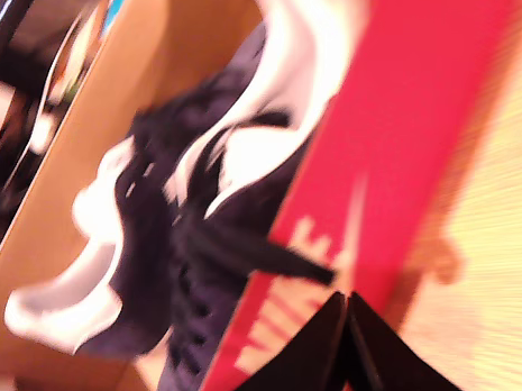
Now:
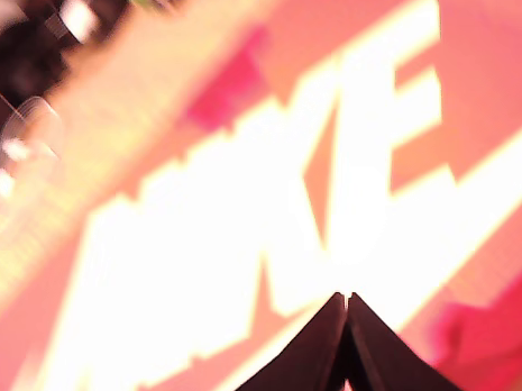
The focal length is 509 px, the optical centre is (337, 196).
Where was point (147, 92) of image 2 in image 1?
hidden
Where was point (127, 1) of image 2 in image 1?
hidden
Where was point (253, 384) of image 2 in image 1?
on the gripper
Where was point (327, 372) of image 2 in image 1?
on the gripper
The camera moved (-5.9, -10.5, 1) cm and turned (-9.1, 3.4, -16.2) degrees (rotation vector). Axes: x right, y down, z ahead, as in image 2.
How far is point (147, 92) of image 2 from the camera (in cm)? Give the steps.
In image 1: hidden, so can't triangulate
Depth ≈ 58.8 cm
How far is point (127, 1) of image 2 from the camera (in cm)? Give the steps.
In image 1: hidden, so can't triangulate
Depth ≈ 73.2 cm
